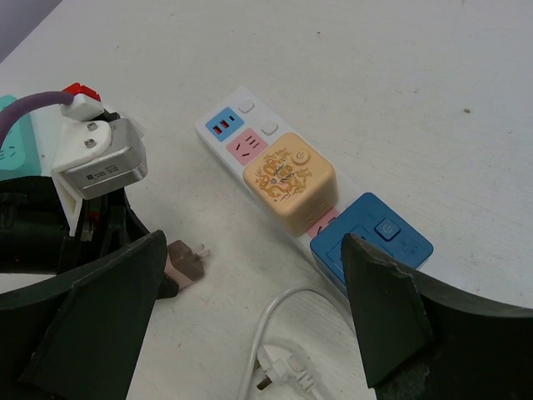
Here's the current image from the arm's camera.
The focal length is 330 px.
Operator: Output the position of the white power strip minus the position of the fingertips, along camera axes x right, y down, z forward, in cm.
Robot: (-2.1, -11.8, 20.9)
